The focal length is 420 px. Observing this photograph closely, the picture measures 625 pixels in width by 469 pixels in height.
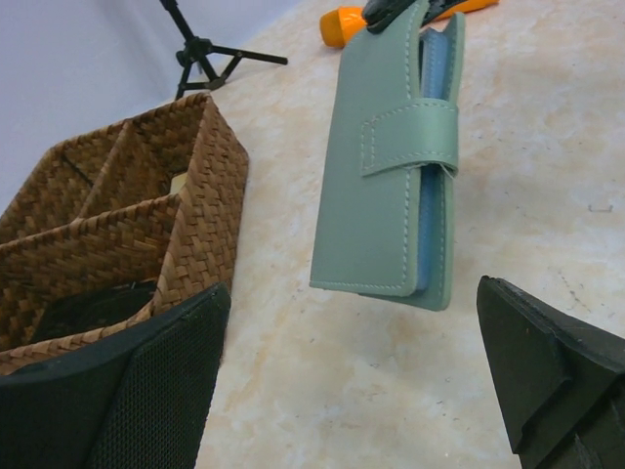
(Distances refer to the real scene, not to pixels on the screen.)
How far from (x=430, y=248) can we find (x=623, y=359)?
0.213 ft

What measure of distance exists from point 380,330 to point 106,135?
1.163ft

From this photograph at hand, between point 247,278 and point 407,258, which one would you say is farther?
point 247,278

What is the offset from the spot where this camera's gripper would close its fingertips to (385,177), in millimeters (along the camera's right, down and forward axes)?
(8, -39, -5)

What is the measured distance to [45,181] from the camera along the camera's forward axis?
0.446 meters

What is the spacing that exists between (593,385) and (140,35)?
27.71 inches

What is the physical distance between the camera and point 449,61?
0.142 m

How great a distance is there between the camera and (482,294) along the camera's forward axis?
0.141 metres

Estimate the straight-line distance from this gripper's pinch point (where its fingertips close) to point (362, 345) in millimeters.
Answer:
140

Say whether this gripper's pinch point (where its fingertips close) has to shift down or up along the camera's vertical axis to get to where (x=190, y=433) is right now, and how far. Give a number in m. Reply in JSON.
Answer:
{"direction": "down", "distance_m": 0.034}

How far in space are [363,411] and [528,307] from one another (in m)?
0.164

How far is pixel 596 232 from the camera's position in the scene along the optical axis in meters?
0.266

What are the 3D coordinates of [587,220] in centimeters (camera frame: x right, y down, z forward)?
(19.2, -1.0, 27.4)

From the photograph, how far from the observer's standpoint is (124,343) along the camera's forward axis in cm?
9.4

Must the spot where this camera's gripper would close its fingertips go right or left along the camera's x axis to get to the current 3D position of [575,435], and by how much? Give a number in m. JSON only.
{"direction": "right", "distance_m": 0.036}

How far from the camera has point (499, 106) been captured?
385 millimetres

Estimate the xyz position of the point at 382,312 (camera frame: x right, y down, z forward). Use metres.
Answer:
(0.049, 0.054, 0.288)

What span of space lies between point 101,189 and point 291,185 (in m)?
0.163

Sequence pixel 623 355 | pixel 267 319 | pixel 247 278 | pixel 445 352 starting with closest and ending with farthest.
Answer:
1. pixel 623 355
2. pixel 445 352
3. pixel 267 319
4. pixel 247 278

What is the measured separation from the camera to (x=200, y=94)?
1.390 feet

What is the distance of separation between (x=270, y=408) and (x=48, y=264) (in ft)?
0.772

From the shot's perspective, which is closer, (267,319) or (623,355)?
(623,355)

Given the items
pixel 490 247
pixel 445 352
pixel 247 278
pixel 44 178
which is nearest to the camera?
pixel 445 352

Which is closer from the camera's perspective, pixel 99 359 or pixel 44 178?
pixel 99 359

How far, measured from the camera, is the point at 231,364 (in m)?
0.305

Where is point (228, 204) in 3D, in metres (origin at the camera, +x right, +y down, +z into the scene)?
(-0.073, -0.026, 0.381)

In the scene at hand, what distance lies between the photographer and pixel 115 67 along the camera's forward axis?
0.621 m
